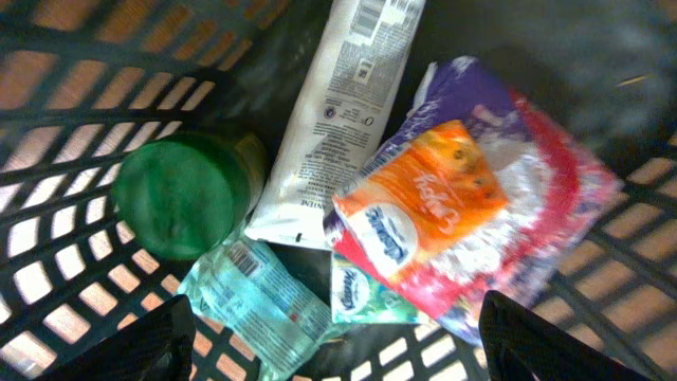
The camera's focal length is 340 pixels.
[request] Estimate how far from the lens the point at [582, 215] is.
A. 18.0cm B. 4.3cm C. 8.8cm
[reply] A
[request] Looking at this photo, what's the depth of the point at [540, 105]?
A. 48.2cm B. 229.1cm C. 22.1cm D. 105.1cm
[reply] C
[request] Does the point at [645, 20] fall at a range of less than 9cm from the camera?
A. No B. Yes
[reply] A
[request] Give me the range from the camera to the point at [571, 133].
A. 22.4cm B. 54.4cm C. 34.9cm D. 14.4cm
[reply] A
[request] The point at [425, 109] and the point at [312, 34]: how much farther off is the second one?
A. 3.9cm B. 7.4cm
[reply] A
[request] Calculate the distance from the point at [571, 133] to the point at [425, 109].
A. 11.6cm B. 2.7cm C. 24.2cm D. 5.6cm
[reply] A
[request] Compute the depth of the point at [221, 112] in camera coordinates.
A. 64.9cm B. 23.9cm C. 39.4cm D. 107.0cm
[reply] B
